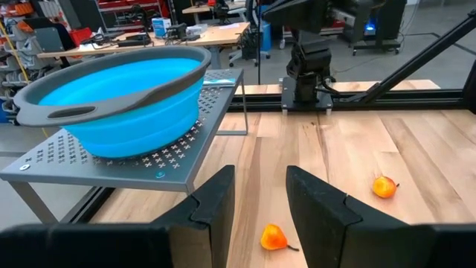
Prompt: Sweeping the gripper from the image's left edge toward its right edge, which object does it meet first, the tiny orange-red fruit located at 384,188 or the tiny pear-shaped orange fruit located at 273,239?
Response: the tiny pear-shaped orange fruit

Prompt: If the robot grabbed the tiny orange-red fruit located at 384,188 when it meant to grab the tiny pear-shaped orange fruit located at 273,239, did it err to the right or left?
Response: right

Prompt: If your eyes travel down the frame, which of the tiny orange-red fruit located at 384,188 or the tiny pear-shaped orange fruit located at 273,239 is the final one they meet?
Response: the tiny pear-shaped orange fruit

